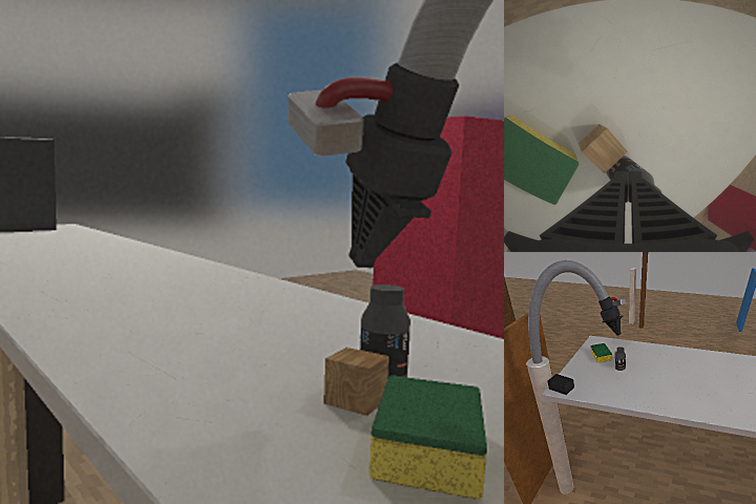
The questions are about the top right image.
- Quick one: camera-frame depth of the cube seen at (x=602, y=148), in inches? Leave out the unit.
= 7.3
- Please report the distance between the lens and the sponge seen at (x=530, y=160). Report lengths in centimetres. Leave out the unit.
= 15.8
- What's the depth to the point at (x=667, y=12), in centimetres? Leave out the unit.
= 24.1
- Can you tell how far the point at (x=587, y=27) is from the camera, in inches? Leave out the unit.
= 7.6
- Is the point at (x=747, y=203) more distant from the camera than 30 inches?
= Yes.
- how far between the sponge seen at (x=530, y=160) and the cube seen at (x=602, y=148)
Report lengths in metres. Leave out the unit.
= 0.087
